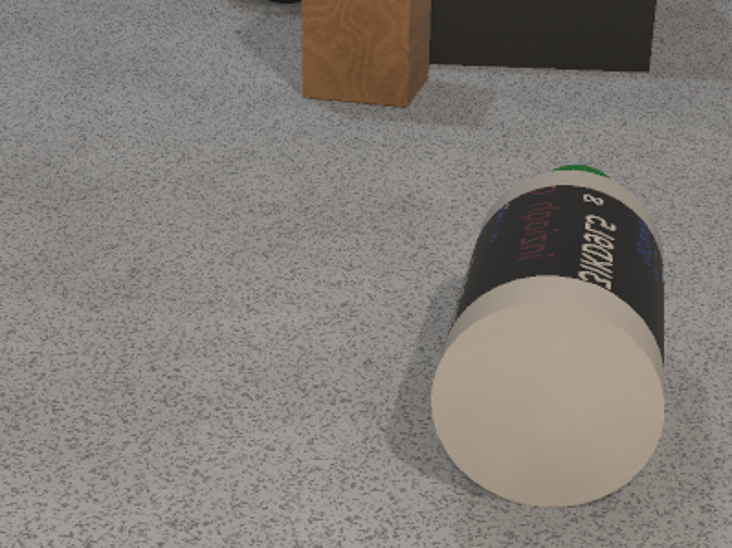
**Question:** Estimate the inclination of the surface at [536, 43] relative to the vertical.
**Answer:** 0°

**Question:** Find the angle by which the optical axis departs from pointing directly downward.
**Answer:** 66°

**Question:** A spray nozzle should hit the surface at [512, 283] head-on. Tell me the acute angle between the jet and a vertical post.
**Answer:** 24°

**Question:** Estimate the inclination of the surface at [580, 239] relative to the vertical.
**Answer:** 82°

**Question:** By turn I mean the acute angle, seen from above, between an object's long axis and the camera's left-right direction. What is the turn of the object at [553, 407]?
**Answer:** 79°

